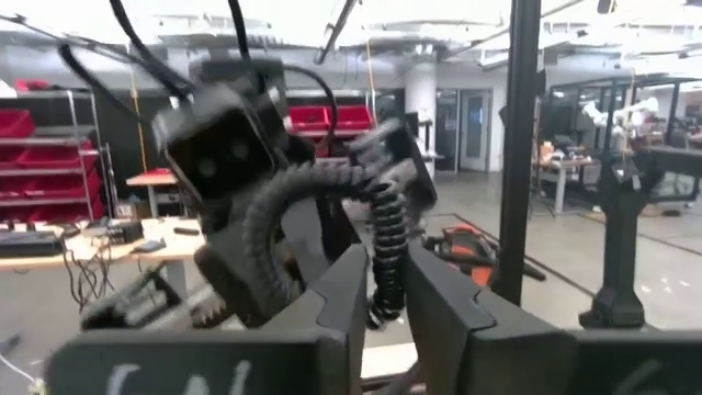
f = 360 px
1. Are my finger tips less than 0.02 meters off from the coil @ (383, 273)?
Yep
